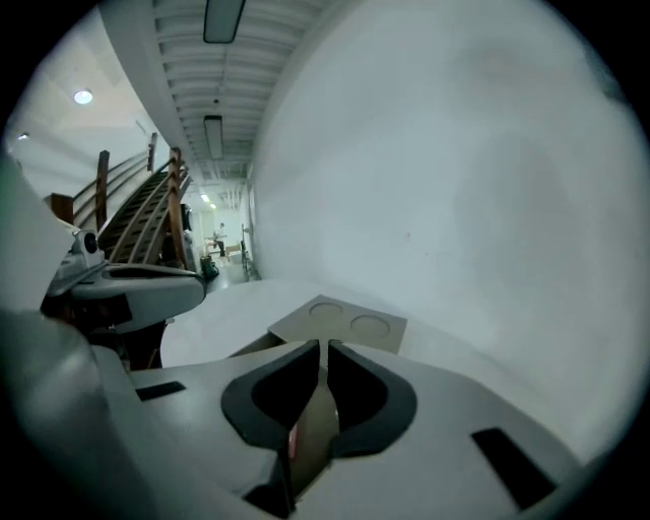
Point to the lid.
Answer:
[339,326]

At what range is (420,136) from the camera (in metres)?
0.259

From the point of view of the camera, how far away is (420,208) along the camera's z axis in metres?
0.308

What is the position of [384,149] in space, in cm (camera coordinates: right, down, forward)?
(17.2, -31.2, 34.9)

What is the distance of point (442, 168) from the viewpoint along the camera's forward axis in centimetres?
24.3

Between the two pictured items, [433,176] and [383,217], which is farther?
[383,217]

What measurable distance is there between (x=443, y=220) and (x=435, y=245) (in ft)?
0.186

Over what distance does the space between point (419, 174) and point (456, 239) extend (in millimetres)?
169

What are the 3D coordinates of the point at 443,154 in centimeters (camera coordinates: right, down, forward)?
(25.7, -22.8, 23.2)

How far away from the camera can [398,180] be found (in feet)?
1.111

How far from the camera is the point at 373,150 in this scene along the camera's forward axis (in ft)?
1.242

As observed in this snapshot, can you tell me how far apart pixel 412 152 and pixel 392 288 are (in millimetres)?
363

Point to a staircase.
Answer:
[142, 213]

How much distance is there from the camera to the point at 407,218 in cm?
34.2

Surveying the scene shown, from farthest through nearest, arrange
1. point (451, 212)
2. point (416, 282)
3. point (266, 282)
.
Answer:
point (266, 282), point (416, 282), point (451, 212)

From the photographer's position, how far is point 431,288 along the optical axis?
31.7cm

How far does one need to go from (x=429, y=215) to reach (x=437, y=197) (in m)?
0.044

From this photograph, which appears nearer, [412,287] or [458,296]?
[458,296]

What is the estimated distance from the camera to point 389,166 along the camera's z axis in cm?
35.0
